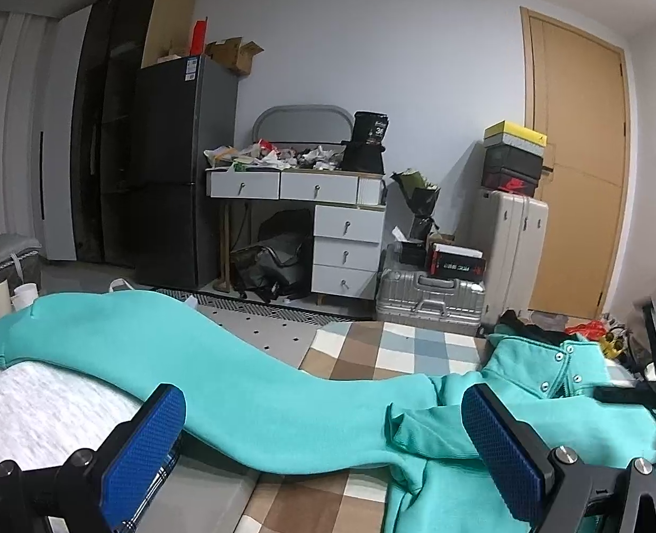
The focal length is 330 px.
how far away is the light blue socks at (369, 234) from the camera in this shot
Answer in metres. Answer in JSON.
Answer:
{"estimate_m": null}
Give a pixel on the wooden door, and its distance along the optical axis in metres. Answer in JSON.
Answer:
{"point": [582, 172], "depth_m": 1.61}
Give a pixel on the teal sweatshirt, and its distance along the optical axis in metres. Answer in JSON.
Answer:
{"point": [471, 526], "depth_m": 0.20}
